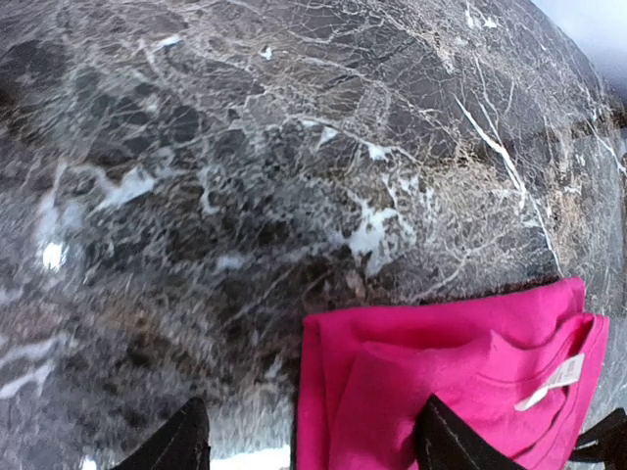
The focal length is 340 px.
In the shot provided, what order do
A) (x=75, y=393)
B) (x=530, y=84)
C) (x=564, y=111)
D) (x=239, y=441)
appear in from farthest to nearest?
(x=564, y=111)
(x=530, y=84)
(x=239, y=441)
(x=75, y=393)

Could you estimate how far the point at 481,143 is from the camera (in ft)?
0.54

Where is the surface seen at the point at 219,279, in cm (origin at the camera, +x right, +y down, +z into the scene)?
(-2.8, 1.4, 10.7)

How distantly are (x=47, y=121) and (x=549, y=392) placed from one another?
0.26 metres

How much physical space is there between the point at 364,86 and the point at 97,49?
0.11m

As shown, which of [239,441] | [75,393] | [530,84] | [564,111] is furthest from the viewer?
[564,111]

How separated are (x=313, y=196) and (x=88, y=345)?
0.09 meters

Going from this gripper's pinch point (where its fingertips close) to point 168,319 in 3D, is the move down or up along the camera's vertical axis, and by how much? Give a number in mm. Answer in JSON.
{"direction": "up", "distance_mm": 27}

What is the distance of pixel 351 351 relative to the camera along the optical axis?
0.347ft

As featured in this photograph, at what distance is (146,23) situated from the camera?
97 mm

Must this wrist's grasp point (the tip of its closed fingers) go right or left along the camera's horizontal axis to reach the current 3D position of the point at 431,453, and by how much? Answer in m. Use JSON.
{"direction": "right", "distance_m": 0.033}

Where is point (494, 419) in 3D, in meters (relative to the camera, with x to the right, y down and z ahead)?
(0.088, 0.085, 0.123)

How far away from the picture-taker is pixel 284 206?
0.12 m

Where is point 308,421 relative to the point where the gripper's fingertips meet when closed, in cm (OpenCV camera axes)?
(-0.1, 1.5, 1.9)

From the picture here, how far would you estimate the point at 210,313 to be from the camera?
105mm

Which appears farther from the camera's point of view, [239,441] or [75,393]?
[239,441]

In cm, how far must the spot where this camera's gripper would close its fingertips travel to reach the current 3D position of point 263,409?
2.6

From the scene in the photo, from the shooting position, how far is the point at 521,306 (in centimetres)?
14.3

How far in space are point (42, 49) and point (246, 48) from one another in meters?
0.08

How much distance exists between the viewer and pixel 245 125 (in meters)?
0.11

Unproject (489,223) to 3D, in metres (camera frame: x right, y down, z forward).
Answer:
(0.099, -0.007, 0.162)

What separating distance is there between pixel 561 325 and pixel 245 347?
17.5cm

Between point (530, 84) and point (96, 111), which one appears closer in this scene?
point (96, 111)

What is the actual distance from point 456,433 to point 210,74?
133 millimetres

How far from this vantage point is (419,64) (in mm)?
148

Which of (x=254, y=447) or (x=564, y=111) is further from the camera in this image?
(x=564, y=111)

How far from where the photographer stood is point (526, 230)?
0.588 ft
